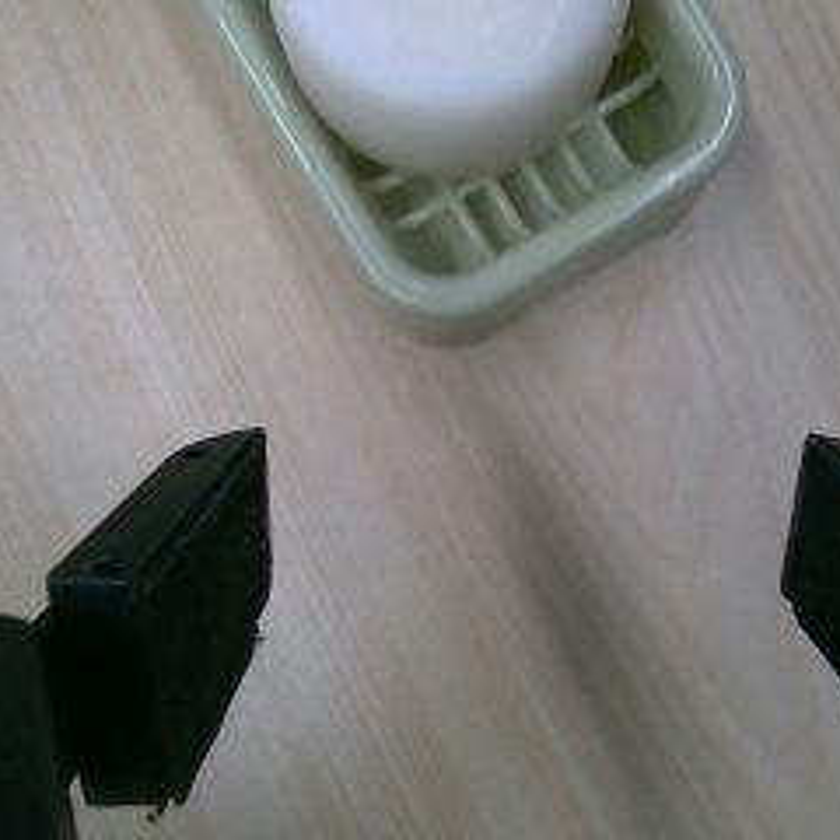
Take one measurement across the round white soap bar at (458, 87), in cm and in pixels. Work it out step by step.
Actual size ≈ 5.2 cm
Edge pixels: (302, 87), (596, 87)
Size in the image = 596 - 302 = 294 px
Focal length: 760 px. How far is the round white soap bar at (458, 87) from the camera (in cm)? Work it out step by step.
Distance = focal length * actual size / size in the image = 760 * 5.2 / 294 = 13.4 cm
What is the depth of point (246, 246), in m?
0.181
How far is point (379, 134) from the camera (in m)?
0.135
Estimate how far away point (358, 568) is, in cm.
17.9
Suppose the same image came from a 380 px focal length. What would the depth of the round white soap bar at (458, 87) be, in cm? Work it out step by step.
Distance = focal length * actual size / size in the image = 380 * 5.2 / 294 = 6.7 cm
